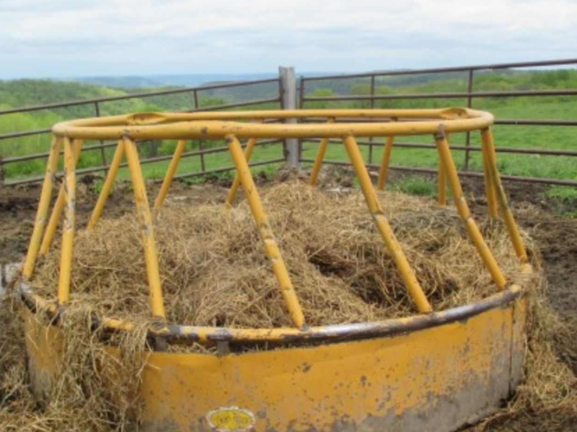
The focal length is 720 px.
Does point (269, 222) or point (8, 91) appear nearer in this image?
point (269, 222)

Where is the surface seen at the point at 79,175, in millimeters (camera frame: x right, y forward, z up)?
(-2920, 10050, 569)

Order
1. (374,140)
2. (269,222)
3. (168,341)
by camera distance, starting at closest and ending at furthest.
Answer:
(168,341) → (269,222) → (374,140)

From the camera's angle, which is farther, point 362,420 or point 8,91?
point 8,91

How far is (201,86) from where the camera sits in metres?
9.92

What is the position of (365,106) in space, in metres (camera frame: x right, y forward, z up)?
(1.35, 12.94, 1.92)

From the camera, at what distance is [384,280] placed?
11.3 ft

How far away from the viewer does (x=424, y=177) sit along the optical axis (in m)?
9.71

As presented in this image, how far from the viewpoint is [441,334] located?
3.02 meters

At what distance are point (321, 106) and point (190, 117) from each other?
8102 millimetres

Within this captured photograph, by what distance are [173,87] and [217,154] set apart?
123 inches

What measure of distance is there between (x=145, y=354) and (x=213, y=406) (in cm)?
35

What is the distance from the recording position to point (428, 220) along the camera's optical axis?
13.1ft

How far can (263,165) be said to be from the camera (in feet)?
37.8

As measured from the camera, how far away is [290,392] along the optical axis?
112 inches

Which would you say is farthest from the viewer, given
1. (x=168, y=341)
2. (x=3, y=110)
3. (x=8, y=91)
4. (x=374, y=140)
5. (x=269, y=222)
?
(x=8, y=91)

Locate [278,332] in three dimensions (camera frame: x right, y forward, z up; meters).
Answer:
(-0.04, 2.82, -0.46)

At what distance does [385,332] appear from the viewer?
2894 millimetres

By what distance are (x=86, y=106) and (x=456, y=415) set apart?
2742 cm

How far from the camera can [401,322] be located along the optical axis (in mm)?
2915

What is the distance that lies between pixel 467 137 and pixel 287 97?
10.3 ft

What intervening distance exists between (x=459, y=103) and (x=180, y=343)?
15886 millimetres
